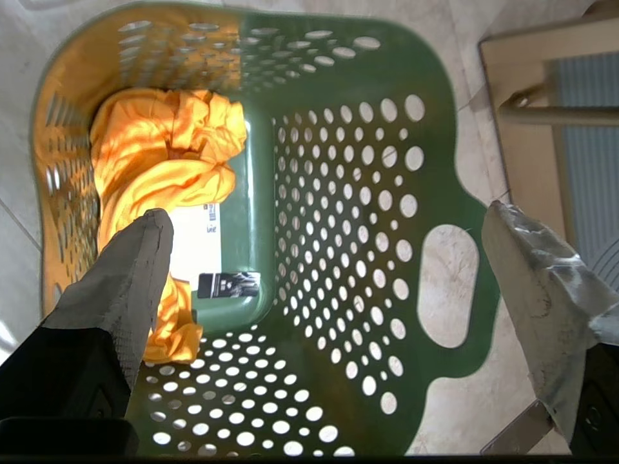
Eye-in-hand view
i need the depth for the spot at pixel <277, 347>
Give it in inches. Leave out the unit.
23.1
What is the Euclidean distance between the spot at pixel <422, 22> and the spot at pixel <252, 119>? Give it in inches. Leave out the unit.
14.8
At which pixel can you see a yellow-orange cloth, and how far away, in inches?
<164, 154>, 20.5 in
